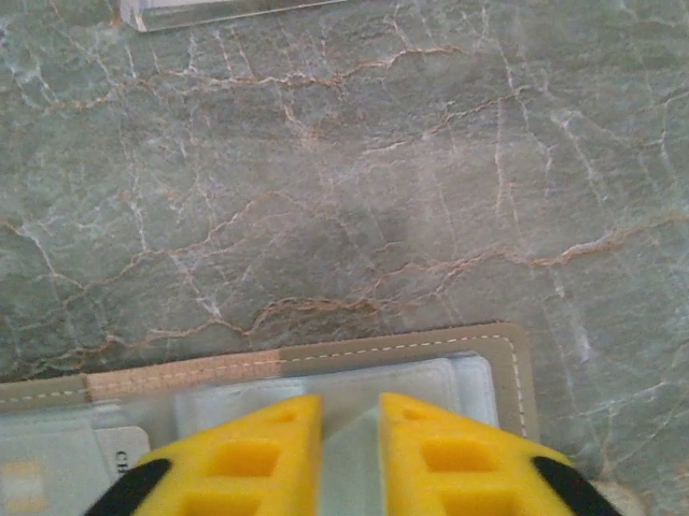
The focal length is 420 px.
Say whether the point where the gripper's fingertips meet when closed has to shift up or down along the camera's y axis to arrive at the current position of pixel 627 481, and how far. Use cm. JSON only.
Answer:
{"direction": "down", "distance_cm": 2.0}

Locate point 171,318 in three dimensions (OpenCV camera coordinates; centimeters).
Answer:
(-4.3, 1.5, 10.1)

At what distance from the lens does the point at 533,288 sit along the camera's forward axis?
0.332ft

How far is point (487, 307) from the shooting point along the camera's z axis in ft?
0.332

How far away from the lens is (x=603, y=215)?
101mm

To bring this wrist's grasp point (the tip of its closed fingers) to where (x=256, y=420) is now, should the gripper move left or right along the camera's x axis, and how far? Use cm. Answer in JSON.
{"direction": "left", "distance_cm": 1.7}

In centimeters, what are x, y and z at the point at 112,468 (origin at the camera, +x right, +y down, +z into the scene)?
(-5.0, 4.5, 8.7)

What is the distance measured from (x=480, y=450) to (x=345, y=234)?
0.177 ft

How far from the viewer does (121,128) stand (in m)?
0.100

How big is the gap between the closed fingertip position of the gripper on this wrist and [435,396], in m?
0.022

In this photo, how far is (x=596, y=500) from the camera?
5.4cm

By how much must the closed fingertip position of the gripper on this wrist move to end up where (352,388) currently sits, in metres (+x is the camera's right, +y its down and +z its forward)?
(0.001, -0.003, 0.008)

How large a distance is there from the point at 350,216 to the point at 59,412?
3.04 inches

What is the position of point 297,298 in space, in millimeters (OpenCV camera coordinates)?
(-12, 10, 101)

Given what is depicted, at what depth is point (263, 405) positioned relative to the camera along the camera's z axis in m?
0.101

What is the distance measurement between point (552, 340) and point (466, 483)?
5.5 cm

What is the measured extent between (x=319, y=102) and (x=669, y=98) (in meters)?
0.085

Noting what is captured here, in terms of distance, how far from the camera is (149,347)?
101 mm

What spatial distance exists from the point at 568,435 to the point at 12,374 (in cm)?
13.5

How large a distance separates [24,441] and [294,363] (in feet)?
0.192

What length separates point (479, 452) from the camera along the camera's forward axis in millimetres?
69

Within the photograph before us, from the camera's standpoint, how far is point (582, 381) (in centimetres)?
10.1
